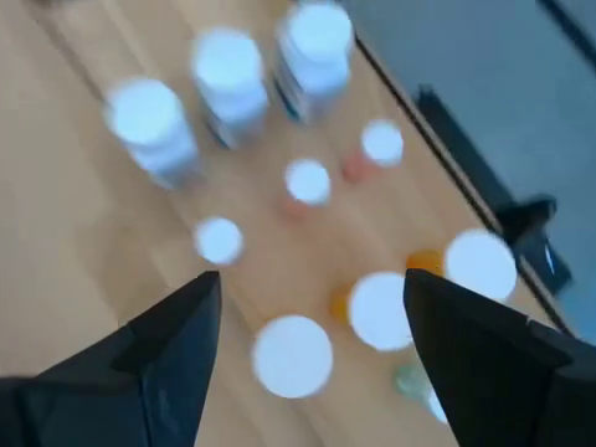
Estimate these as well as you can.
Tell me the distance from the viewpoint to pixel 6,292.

Roughly 30.6 cm

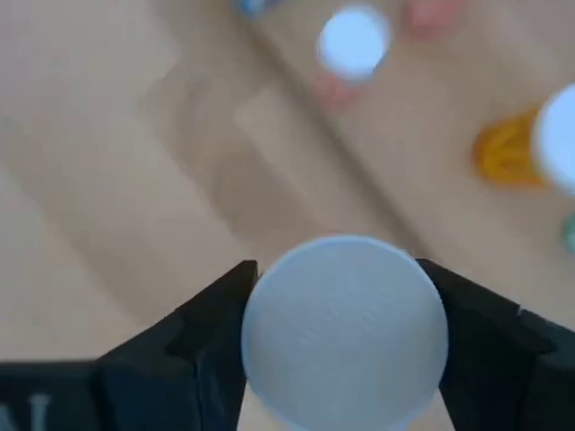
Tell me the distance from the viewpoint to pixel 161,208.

Roughly 26.3 cm

